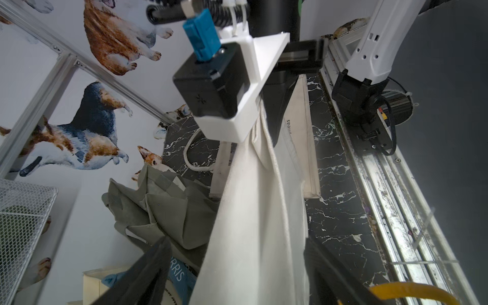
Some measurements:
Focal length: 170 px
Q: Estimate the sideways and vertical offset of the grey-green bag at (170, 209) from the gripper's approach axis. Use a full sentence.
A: The sideways and vertical offset from the gripper's axis to the grey-green bag at (170, 209) is 13.8 centimetres to the left and 16.9 centimetres down.
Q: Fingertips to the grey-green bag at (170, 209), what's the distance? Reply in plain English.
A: Straight-line range from the fingertips to the grey-green bag at (170, 209): 29.3 centimetres.
